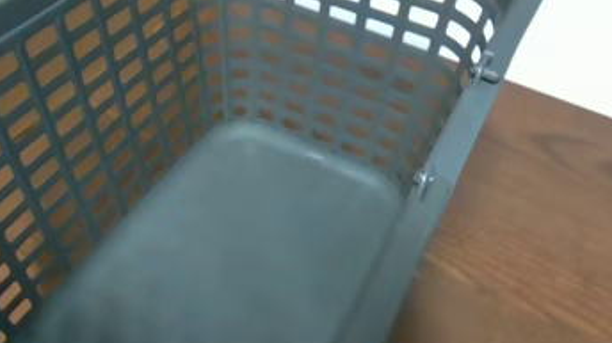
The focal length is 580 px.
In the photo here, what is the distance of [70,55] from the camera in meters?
0.421

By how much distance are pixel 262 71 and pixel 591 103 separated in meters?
0.438

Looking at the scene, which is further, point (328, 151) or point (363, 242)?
point (328, 151)

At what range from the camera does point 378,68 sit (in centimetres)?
53.4

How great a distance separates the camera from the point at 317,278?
20.66 inches

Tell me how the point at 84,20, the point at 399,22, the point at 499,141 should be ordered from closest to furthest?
1. the point at 84,20
2. the point at 399,22
3. the point at 499,141

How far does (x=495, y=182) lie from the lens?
0.647m

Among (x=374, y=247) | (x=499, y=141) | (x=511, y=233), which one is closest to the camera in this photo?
(x=374, y=247)

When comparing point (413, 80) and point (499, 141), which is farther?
point (499, 141)

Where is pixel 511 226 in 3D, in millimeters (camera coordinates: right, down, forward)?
(216, 58, 604)

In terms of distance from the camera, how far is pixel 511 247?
1.914 feet

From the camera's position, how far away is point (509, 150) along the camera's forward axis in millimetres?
686

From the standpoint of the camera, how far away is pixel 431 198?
26.3 centimetres

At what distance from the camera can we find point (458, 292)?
21.37 inches

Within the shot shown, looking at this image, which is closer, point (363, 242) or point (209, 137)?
point (363, 242)

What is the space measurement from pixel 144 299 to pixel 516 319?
1.107 feet

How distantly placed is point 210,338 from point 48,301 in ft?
0.458

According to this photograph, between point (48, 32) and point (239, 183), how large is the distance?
0.790 ft

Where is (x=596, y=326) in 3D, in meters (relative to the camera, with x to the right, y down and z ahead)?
(0.271, 0.144, 0.528)

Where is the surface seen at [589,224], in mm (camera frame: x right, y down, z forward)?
(303, 58, 614)

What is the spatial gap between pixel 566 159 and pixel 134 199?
19.33 inches

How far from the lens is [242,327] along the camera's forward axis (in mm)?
485

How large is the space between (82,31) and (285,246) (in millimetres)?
255
